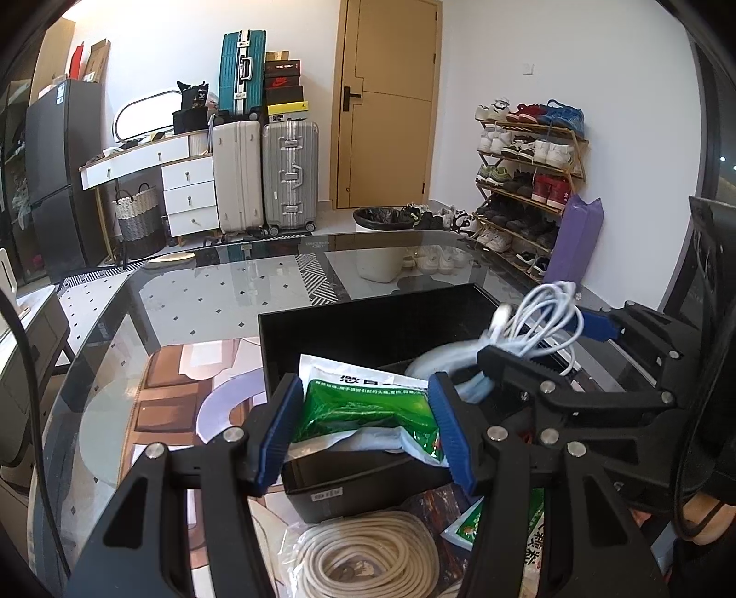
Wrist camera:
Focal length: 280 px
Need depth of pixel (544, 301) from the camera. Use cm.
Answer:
roughly 14.9 centimeters
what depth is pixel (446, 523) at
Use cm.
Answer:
roughly 12.7 centimeters
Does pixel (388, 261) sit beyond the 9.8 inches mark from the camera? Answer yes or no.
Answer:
yes
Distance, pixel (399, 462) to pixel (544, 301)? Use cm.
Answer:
roughly 12.6 centimeters
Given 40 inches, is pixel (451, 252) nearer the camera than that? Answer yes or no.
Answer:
yes
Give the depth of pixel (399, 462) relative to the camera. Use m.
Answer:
roughly 0.101 meters
